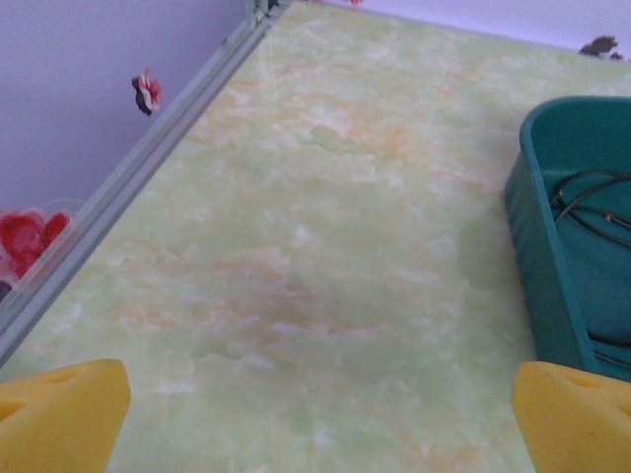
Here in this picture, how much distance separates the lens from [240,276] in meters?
0.26

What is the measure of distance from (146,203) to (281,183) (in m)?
0.10

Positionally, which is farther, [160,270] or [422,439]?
[160,270]

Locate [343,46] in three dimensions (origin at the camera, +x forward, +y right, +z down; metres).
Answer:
(0.407, 0.030, -0.200)

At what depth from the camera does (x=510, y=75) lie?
1.253 feet

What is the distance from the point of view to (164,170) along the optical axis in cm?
30.9

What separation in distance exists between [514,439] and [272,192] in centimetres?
21.9

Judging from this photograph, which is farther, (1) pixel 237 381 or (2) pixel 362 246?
(2) pixel 362 246

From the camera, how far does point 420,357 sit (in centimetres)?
22.9

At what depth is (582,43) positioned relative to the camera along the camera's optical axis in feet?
1.41

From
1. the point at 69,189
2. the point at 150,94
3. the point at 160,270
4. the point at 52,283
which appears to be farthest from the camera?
the point at 150,94

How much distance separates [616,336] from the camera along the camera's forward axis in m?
0.23

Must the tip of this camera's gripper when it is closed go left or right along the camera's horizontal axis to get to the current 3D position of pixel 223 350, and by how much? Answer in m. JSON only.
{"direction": "left", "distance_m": 0.056}

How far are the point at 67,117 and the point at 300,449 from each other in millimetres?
299

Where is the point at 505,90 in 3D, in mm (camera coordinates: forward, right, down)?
(369, 182, -140)

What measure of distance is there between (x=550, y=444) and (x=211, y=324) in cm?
19.5

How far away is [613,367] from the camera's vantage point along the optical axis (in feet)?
0.73

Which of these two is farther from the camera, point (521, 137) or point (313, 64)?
point (313, 64)

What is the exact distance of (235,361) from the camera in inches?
8.93

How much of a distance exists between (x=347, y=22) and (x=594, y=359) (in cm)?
40.8

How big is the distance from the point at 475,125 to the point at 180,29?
1.019 ft

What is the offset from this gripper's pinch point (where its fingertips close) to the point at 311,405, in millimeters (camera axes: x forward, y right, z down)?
(119, -4, 64)

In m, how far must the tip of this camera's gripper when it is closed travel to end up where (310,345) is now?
0.14

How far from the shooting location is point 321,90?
14.43 inches

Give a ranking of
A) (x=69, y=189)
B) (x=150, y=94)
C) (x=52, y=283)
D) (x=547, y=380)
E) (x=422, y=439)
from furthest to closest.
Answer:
(x=150, y=94) > (x=69, y=189) > (x=52, y=283) > (x=422, y=439) > (x=547, y=380)

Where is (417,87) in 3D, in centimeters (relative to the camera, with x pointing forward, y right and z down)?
(37.0, 9.8, -14.3)

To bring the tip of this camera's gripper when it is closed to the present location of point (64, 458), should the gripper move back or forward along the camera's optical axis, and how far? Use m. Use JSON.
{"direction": "back", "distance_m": 0.022}
